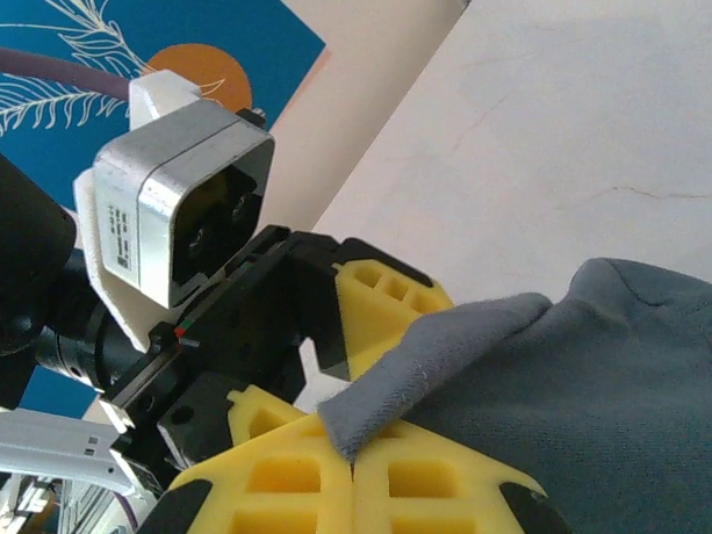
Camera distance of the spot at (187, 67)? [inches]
24.5

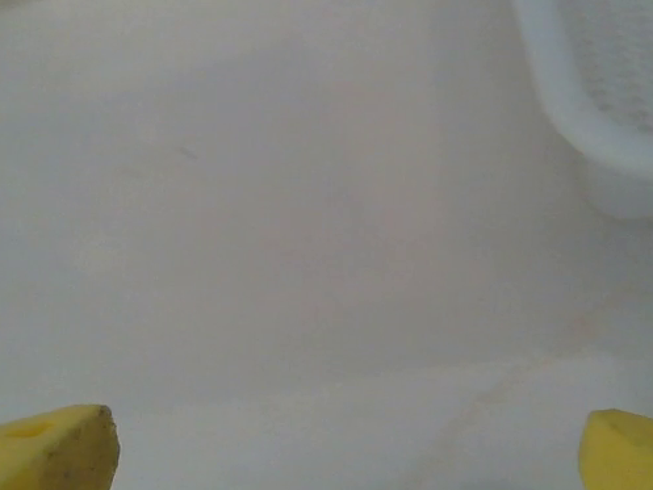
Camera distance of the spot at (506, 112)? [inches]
11.4

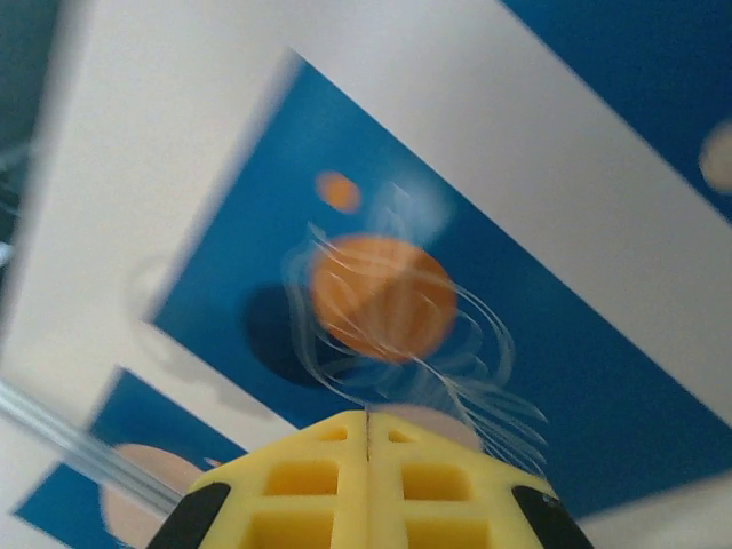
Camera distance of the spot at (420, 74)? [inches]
13.9

